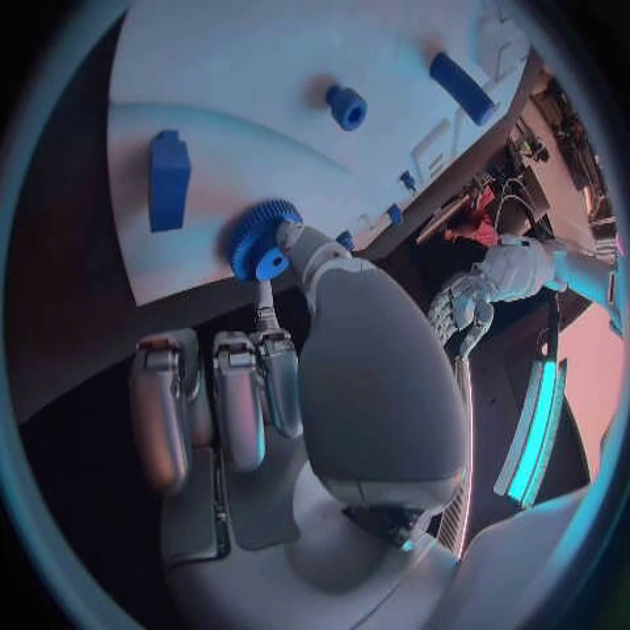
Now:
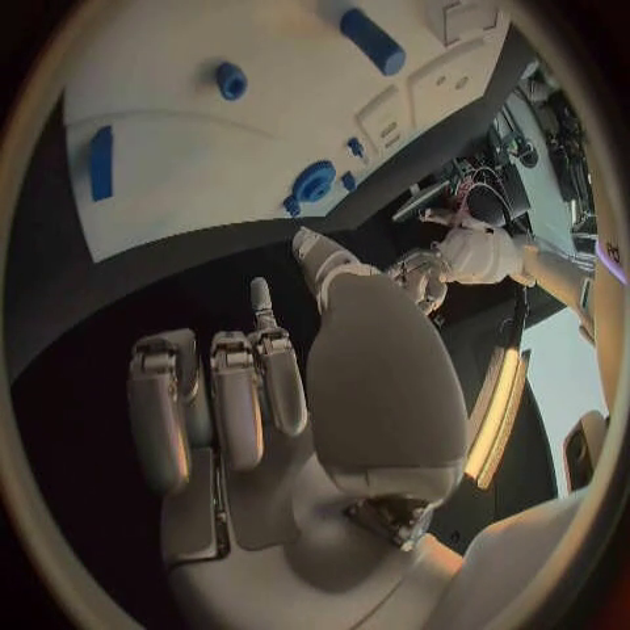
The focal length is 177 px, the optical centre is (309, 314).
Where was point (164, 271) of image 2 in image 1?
[215, 311]
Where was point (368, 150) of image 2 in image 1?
[417, 182]
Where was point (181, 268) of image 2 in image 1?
[231, 308]
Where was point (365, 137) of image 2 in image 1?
[416, 170]
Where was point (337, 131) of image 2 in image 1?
[394, 167]
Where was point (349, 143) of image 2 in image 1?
[402, 177]
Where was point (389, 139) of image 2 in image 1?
[434, 169]
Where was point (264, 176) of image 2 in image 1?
[329, 214]
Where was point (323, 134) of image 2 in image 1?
[385, 170]
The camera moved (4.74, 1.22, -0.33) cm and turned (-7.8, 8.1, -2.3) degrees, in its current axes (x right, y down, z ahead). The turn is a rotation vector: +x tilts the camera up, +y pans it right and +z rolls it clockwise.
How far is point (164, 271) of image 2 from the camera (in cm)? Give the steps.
In image 1: (215, 311)
Lens distortion: too large to triangulate
Estimated depth: about 18.9 cm
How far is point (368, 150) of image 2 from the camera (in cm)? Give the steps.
In image 1: (417, 182)
Lens distortion: too large to triangulate
Estimated depth: about 20.5 cm
